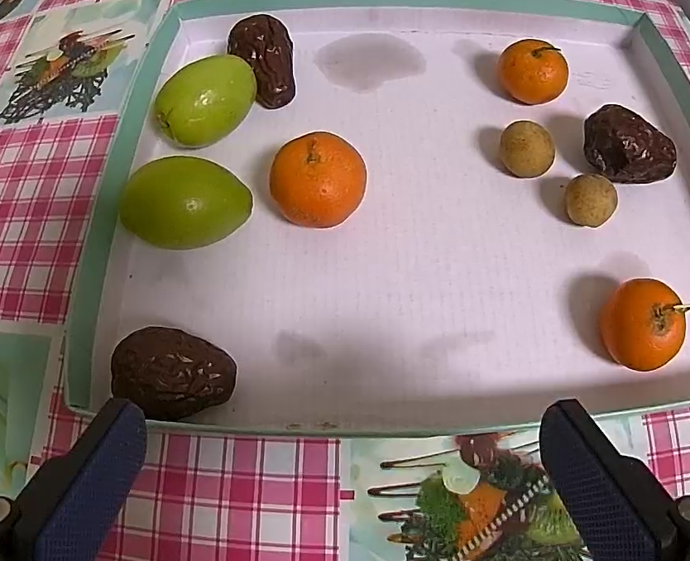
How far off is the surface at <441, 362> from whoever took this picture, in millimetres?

190 millimetres

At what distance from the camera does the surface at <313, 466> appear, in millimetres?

175 millimetres

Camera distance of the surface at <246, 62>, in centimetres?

23.1 centimetres

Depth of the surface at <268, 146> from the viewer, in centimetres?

23.4 centimetres

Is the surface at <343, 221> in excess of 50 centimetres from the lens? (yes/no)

No

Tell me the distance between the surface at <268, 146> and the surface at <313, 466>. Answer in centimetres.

14.6 centimetres

